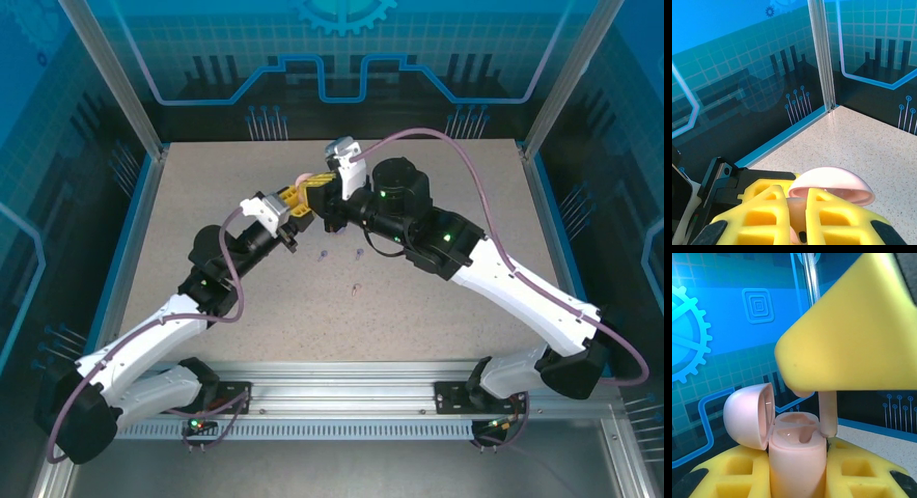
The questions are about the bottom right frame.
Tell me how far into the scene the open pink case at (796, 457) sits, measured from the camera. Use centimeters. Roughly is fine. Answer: 6 centimeters
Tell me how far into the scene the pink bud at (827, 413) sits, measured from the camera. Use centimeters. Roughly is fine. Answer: 7 centimeters
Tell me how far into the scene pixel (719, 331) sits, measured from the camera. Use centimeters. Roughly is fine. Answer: 59 centimeters
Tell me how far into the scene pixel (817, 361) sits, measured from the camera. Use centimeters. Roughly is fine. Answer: 5 centimeters
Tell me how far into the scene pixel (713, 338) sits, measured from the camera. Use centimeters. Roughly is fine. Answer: 58 centimeters
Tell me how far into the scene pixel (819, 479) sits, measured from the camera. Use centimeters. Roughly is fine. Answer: 6 centimeters
